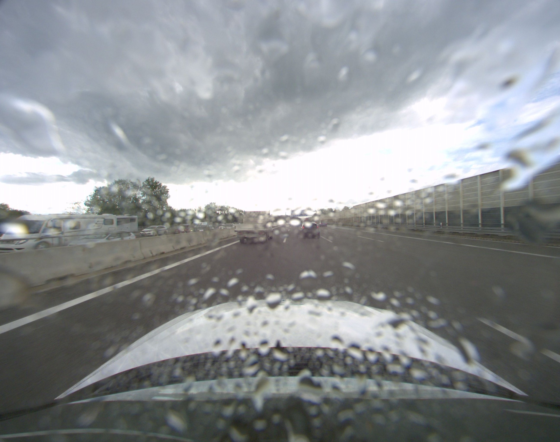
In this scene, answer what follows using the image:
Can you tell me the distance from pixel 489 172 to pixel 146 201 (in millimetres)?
87340

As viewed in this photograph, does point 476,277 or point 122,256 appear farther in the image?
point 122,256

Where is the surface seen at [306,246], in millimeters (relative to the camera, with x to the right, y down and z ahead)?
(1371, 1591, 12633)

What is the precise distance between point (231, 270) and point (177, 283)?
1715mm

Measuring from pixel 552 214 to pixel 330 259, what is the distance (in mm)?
16841

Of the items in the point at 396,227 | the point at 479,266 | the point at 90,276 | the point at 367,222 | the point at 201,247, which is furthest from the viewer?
the point at 367,222

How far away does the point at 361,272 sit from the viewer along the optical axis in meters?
6.28

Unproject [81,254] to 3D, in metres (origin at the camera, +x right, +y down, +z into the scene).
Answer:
(-5.83, 1.00, 6.05)

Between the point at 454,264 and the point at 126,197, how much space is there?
276ft

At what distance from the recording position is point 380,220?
134 feet

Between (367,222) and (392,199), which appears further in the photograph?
(367,222)

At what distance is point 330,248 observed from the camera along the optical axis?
11451 millimetres

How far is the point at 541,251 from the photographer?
9965 mm

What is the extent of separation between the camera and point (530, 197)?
14869mm

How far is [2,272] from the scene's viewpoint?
4378mm

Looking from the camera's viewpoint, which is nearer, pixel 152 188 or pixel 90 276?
pixel 90 276

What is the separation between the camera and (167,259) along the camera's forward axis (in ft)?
28.5

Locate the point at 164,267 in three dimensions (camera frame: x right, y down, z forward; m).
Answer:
(-4.10, 1.60, 7.18)

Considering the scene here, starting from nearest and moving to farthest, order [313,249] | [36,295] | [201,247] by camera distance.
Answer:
[36,295] < [313,249] < [201,247]

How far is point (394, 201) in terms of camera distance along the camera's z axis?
34.7 metres

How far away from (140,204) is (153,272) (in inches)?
3159

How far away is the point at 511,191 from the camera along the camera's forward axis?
642 inches

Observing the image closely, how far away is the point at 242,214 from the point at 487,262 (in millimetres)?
12620
